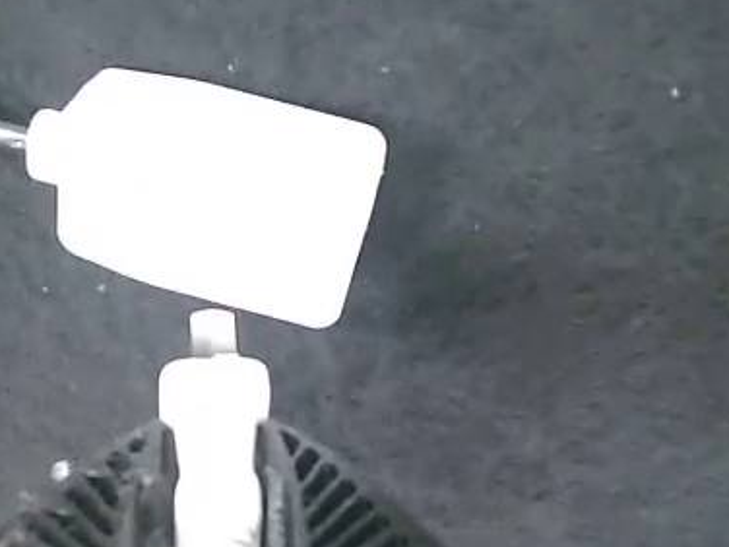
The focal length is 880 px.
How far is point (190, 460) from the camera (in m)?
0.13
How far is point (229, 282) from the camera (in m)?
0.14
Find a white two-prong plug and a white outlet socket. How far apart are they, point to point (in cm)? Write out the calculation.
White two-prong plug: pixel (212, 392), depth ≈ 13.2 cm
White outlet socket: pixel (212, 196), depth ≈ 13.6 cm
Offset in the image plane ≈ 3.0 cm
Depth offset = 13.6 - 13.2 = 0.4 cm
Straight-line distance = sqrt(offset in the image plane^2 + depth offset^2) = sqrt(3.0^2 + 0.4^2) = 3.0 cm
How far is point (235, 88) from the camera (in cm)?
14.2
